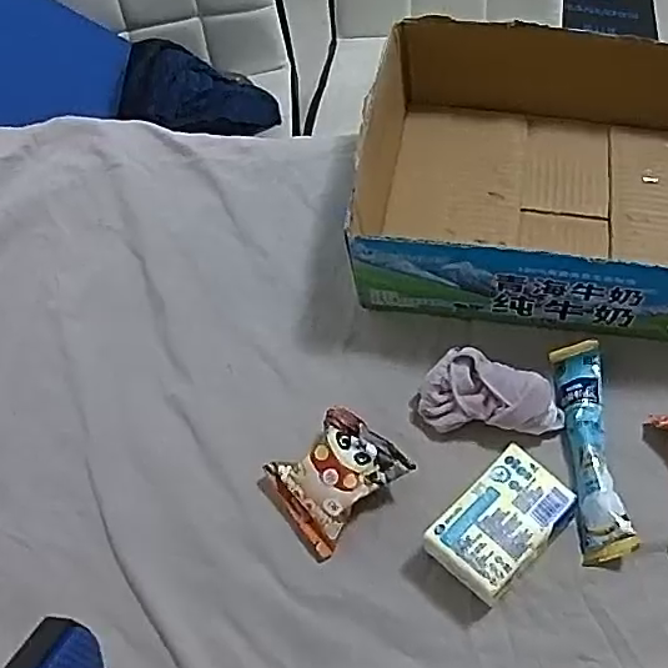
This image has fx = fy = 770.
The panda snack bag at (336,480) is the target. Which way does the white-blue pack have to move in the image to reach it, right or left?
Left
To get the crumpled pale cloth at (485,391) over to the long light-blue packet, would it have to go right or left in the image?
Right
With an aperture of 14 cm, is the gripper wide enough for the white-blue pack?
Yes
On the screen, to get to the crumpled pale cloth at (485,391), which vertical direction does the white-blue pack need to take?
Up
